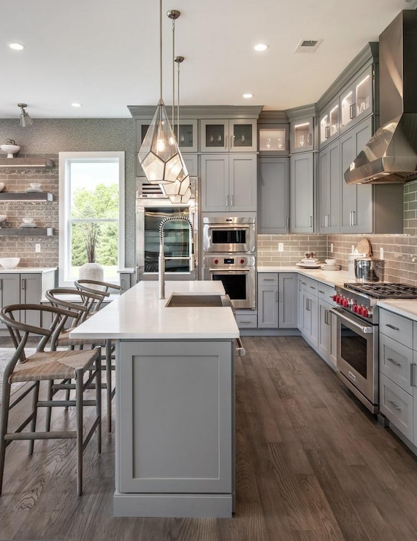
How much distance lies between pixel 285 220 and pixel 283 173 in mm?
641

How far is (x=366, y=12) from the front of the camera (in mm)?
3232

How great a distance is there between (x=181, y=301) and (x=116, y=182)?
10.4 ft

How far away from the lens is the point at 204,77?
448 cm

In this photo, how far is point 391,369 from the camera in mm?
2815

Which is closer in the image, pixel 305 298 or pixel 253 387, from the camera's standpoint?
pixel 253 387

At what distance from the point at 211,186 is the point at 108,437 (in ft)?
11.6

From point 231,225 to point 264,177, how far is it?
34.6 inches

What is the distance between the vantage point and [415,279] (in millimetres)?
3597

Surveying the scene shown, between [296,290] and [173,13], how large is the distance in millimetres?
3517

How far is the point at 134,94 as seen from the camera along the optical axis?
4952 mm

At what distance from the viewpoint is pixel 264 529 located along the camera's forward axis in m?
1.91

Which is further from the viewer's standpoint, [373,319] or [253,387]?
[253,387]

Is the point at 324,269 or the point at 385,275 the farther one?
the point at 324,269

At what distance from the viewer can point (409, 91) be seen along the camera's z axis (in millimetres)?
3149

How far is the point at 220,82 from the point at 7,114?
2998 mm

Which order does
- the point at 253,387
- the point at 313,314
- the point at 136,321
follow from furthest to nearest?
the point at 313,314, the point at 253,387, the point at 136,321

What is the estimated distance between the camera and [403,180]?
3.64 metres

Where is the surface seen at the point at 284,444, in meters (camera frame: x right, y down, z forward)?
(0.48, 1.10, 2.72)

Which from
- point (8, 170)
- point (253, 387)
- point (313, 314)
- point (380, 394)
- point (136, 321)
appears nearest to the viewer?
point (136, 321)

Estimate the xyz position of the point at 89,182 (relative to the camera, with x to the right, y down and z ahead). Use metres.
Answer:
(-1.68, -1.25, 6.00)

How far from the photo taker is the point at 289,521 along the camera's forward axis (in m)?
1.96

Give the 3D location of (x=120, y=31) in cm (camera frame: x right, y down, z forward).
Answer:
(-72, -196, 347)
